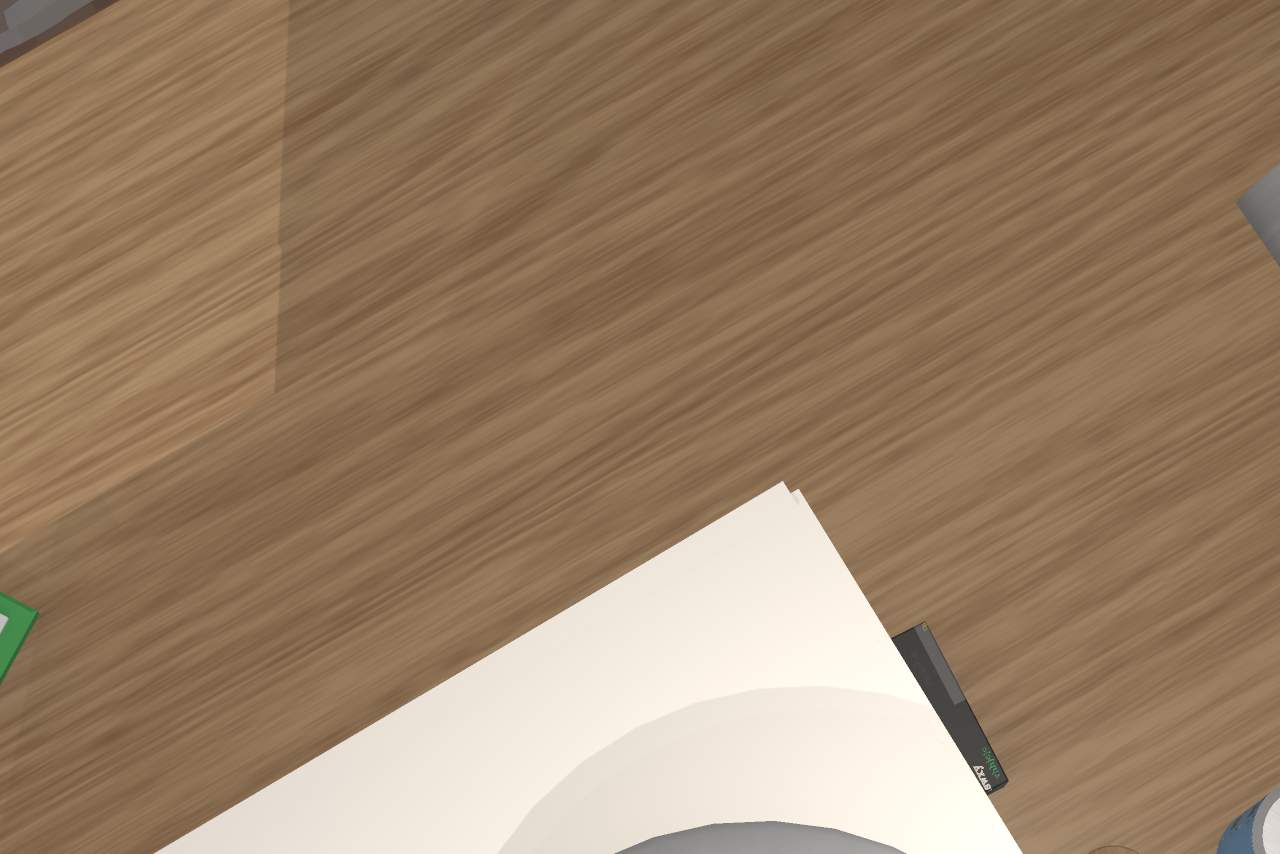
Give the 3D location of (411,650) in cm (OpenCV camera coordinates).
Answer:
(-10.7, 10.5, 217.2)

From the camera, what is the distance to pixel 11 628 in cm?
215.9

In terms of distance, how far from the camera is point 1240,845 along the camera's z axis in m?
2.07

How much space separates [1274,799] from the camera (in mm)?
2028

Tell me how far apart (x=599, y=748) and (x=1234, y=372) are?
24.98 inches

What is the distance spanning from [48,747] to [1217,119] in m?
0.63

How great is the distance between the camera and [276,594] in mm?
2177

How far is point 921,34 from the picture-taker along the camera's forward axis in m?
2.23

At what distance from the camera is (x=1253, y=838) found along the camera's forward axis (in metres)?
2.03

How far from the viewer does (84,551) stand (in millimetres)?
2180

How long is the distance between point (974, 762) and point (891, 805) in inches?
19.19

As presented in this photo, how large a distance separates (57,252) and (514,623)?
0.28m

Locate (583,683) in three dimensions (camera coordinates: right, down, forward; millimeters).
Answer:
(-20, 92, 1660)

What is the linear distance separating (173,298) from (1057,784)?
478 mm

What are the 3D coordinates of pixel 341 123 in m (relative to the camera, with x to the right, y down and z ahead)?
(-0.143, -0.146, 2.218)

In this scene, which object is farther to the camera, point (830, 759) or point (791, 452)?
point (791, 452)

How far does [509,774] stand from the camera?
5.425 feet

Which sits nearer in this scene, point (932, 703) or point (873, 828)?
point (873, 828)

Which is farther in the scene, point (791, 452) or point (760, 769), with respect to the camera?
point (791, 452)

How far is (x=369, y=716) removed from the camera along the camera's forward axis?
2.17m

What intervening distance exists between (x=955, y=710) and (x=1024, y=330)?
0.19 meters
